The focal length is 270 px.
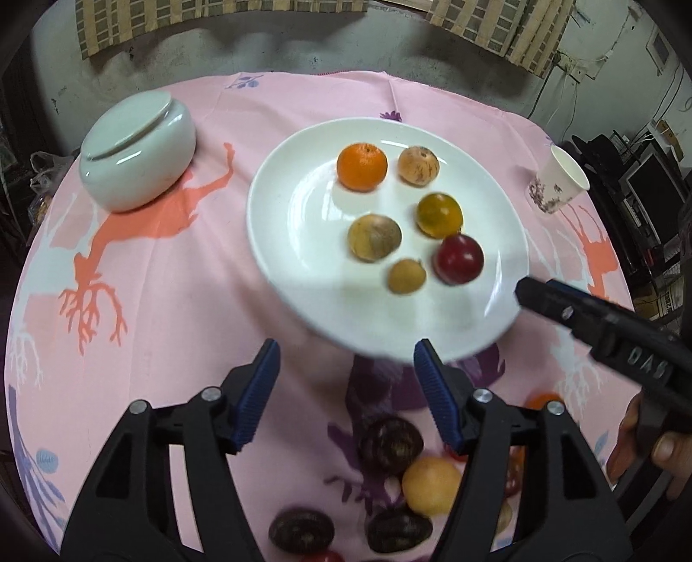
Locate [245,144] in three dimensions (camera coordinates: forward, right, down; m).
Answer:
(0.243, -0.106, -0.139)

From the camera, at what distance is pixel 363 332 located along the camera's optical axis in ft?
0.577

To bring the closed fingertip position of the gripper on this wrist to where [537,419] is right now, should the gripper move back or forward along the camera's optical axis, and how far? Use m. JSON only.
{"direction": "back", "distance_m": 0.068}

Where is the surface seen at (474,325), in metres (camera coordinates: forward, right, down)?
(0.189, 0.101, 0.040)

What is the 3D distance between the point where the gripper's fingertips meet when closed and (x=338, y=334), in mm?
24

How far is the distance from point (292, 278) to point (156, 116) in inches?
7.59

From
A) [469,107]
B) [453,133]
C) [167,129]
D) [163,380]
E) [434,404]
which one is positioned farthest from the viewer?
[469,107]

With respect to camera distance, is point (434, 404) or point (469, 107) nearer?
point (434, 404)

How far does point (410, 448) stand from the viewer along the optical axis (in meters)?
0.142

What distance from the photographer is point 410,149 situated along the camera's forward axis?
23.6cm

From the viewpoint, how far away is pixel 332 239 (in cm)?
21.5

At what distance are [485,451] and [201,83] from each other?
1.680 ft

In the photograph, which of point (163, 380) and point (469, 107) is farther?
point (469, 107)

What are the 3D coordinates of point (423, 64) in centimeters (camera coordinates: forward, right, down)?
(65.7, 26.0, -70.9)

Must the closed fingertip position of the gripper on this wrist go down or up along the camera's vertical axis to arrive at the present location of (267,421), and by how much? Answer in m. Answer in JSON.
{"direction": "down", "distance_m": 0.061}

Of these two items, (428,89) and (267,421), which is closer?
(267,421)

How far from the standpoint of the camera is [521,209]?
280 mm

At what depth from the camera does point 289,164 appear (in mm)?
225

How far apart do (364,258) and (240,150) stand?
176 mm

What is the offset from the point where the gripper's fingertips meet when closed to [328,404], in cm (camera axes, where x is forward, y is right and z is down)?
(3.3, -1.1, 5.2)

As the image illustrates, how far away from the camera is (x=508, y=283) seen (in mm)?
207

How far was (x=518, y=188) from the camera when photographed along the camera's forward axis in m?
0.298

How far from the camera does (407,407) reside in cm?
17.0

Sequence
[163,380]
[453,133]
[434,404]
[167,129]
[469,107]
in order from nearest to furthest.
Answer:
[434,404] < [163,380] < [167,129] < [453,133] < [469,107]

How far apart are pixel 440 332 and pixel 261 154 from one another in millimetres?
234

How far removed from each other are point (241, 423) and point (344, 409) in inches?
4.46

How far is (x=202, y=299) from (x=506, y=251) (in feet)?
0.893
